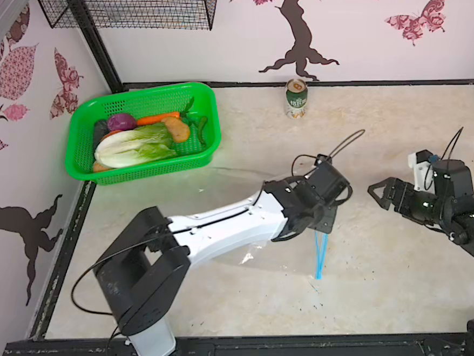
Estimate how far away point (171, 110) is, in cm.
114.3
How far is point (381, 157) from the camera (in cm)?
105.9
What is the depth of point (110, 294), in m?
0.464
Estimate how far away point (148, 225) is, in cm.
47.2
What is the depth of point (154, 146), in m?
0.957
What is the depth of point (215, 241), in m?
0.497
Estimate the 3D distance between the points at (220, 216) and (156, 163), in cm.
49.8
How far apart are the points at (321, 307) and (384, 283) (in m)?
0.149
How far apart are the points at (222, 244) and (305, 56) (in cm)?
80.4
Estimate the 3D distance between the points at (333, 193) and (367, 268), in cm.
30.2
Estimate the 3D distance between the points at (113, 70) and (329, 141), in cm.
69.7
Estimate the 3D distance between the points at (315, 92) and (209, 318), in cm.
69.1
